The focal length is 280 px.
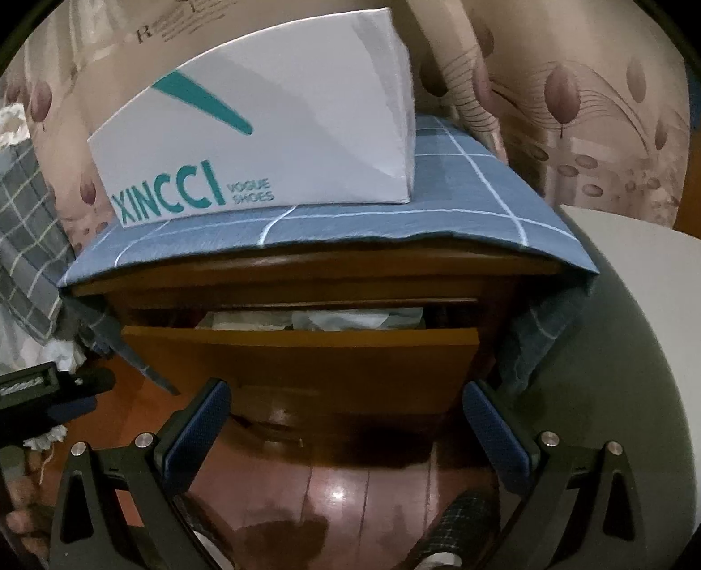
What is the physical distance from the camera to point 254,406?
32.7cm

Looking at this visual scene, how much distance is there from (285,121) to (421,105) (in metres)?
0.398

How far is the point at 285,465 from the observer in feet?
1.511

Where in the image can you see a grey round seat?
[640,354]

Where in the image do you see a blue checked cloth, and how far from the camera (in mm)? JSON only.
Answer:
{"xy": [394, 224], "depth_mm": 125}

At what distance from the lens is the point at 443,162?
0.205 metres

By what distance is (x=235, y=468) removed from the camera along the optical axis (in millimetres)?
456

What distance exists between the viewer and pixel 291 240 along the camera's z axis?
0.126 metres

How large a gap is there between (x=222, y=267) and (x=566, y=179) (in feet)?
1.533

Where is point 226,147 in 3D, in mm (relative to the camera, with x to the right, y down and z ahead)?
(-76, -86, 144)

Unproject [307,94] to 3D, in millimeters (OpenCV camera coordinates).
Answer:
(-22, -99, 118)

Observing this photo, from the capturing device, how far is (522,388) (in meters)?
0.218

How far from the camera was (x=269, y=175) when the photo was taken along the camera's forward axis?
15.5cm

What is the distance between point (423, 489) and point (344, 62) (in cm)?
58.1

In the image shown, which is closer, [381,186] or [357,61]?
[357,61]

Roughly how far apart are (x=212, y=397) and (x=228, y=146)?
14.1 cm

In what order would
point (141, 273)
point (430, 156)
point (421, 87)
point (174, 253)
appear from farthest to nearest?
point (421, 87)
point (430, 156)
point (141, 273)
point (174, 253)

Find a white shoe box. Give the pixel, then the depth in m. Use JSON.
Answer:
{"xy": [259, 130], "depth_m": 0.135}

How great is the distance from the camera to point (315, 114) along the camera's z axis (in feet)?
0.412

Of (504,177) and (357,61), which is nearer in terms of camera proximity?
(357,61)
